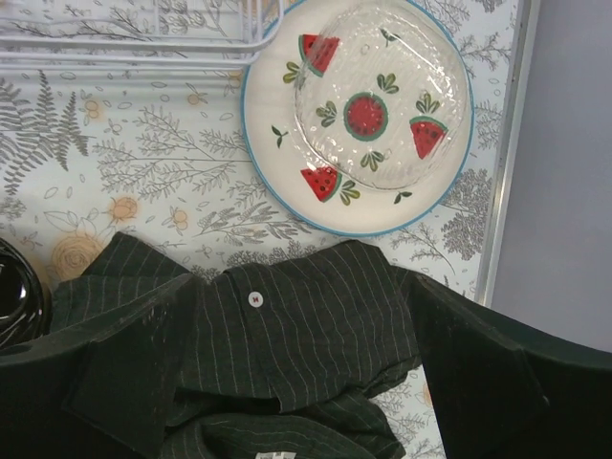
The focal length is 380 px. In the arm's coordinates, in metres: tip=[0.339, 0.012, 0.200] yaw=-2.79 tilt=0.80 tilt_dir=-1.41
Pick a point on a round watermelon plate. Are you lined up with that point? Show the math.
Round watermelon plate: at (359, 115)
Where the gripper would land if it went straight down: (265, 237)
Gap right in the picture ≈ 0.081 m
Gap up in the picture ≈ 0.105 m
Picture right, in the arm's axes = (cos(yaw), sin(yaw)) = (cos(-2.79), sin(-2.79)) = (-0.939, -0.344)
Picture up, in the arm's axes = (-sin(yaw), cos(yaw)) = (0.344, -0.939)
Move = gap right × picture right + gap up × picture up = 0.081 × (-0.939, -0.344) + 0.105 × (0.344, -0.939) = (-0.040, -0.126) m
New position = tip + move = (0.339, 0.012) + (-0.040, -0.126) = (0.299, -0.114) m
Length of the move = √((-0.040)² + (-0.126)²) = 0.132 m
Lined up (within 0.02 m)? 0.132 ≥ 0.02, so no
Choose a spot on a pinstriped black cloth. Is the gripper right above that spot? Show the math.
Pinstriped black cloth: at (287, 335)
Where the gripper would land if it went straight down: (265, 237)
Gap right in the picture ≈ 0.010 m
Gap up in the picture ≈ -0.068 m
Picture right, in the arm's axes = (cos(yaw), sin(yaw)) = (cos(-2.79), sin(-2.79)) = (-0.939, -0.344)
Picture up, in the arm's axes = (-sin(yaw), cos(yaw)) = (0.344, -0.939)
Move = gap right × picture right + gap up × picture up = 0.010 × (-0.939, -0.344) + (-0.068) × (0.344, -0.939) = (-0.033, 0.060) m
New position = tip + move = (0.339, 0.012) + (-0.033, 0.060) = (0.306, 0.072) m
Length of the move = √((-0.033)² + 0.060²) = 0.068 m
Lined up (within 0.02 m)? 0.068 ≥ 0.02, so no
